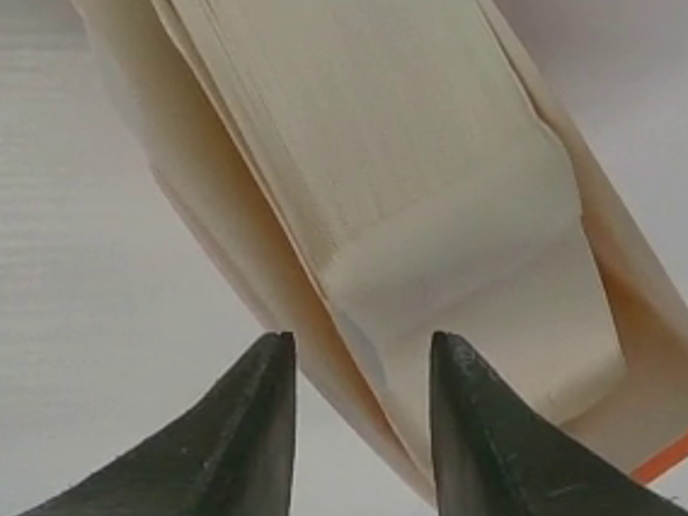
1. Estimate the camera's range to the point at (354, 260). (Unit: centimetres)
about 16.6 centimetres
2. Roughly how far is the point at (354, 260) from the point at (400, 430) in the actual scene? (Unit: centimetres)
about 3.2 centimetres
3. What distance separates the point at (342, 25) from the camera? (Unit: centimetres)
about 17.3 centimetres
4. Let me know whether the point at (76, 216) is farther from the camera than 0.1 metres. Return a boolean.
true
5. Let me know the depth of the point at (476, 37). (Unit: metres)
about 0.166 metres
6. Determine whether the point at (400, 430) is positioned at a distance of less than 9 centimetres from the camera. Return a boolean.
false
